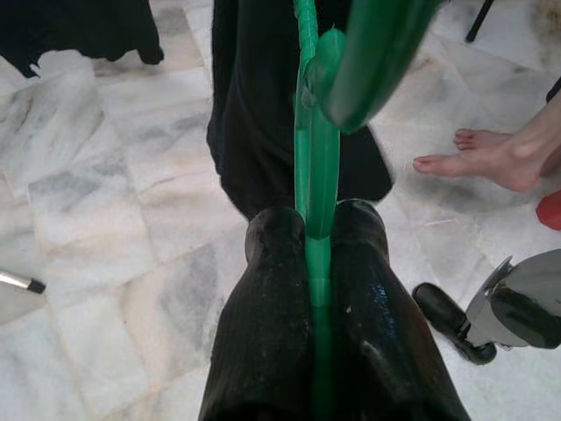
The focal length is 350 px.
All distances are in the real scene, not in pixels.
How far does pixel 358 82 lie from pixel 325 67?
0.02 metres

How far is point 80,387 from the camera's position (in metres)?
0.75

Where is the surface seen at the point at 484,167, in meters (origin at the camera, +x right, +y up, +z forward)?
(0.390, 0.084, 0.664)

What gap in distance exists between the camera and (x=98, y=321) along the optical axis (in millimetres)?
785

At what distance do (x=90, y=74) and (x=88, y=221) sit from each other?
1.449 feet

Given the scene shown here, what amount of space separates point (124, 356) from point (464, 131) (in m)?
0.94

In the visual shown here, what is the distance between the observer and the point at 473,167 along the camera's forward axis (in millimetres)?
674

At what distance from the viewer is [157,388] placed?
0.74 meters

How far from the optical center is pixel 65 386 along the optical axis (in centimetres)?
75.1

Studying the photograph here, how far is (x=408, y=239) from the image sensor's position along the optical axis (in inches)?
30.83

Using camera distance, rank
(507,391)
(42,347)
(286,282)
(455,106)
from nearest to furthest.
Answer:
(286,282)
(507,391)
(42,347)
(455,106)

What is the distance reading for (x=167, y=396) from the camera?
28.81 inches

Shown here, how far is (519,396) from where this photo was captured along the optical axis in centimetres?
66.7

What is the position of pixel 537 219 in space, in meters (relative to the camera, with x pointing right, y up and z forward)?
(0.576, -0.017, 0.776)

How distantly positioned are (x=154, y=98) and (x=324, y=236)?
38.97 inches

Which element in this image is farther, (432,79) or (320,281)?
(432,79)

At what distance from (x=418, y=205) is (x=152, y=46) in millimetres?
734

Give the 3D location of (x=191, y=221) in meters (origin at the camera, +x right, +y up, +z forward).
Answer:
(-0.210, -0.023, 0.843)

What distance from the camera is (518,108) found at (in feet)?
2.88

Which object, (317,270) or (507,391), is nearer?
(317,270)

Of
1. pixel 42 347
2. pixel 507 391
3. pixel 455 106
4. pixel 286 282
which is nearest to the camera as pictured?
pixel 286 282

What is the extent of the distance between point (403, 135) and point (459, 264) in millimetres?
336

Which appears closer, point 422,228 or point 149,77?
point 422,228
